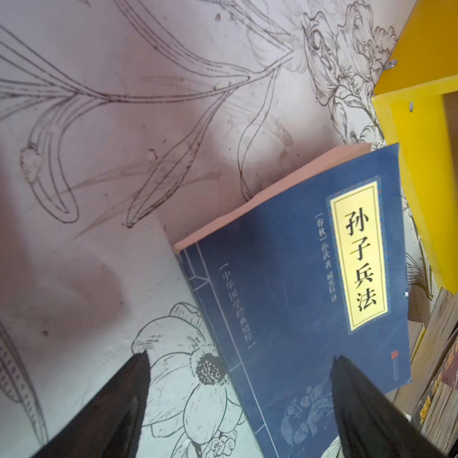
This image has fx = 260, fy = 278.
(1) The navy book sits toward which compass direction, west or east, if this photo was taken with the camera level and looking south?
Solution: west
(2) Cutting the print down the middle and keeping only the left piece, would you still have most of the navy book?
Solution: no
